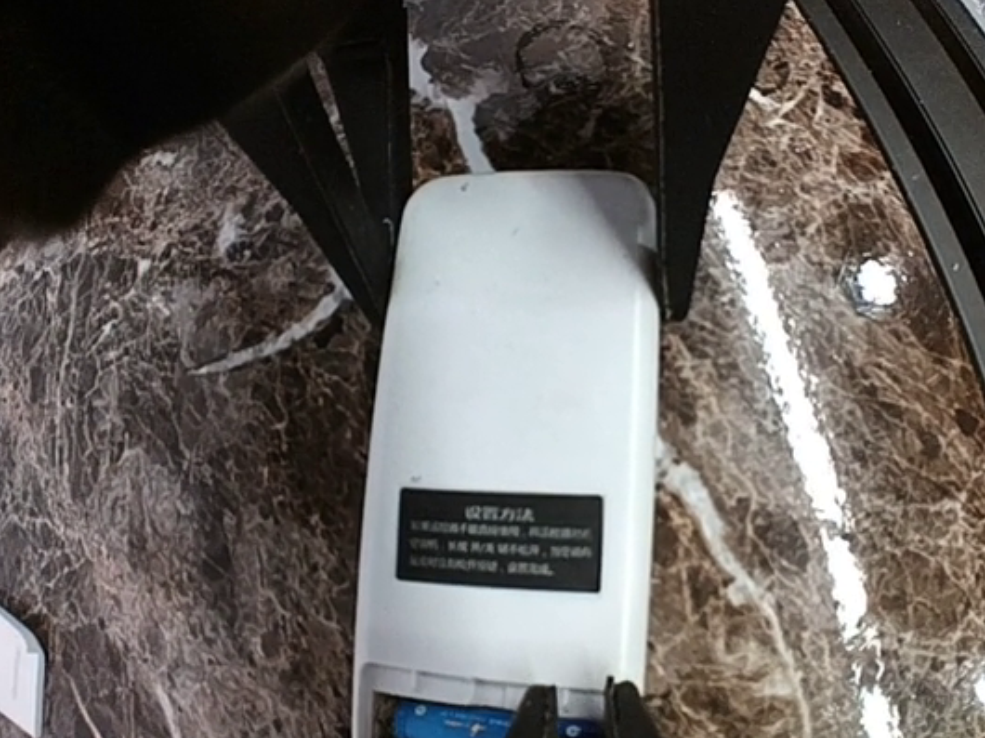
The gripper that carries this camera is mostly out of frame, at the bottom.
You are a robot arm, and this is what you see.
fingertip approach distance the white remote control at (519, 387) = 4.0 centimeters
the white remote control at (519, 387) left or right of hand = left
